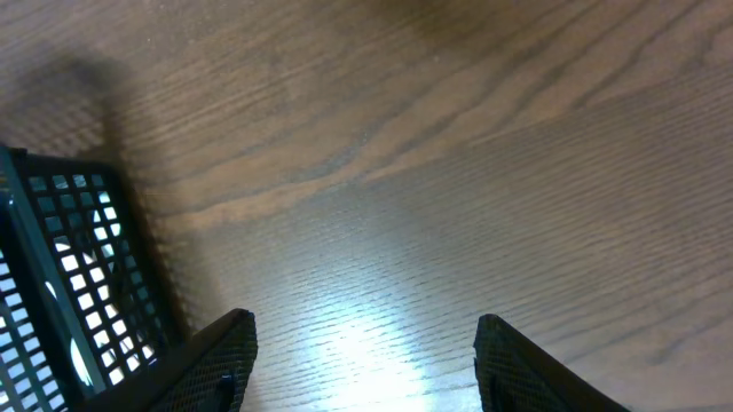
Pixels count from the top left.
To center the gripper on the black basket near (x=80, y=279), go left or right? left
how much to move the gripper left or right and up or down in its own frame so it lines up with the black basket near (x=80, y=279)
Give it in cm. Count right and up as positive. (-16.7, -5.9)
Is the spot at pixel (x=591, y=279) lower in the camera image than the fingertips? no
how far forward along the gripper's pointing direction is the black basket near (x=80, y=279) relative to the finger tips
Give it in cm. 10.6
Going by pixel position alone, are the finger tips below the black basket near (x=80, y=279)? yes
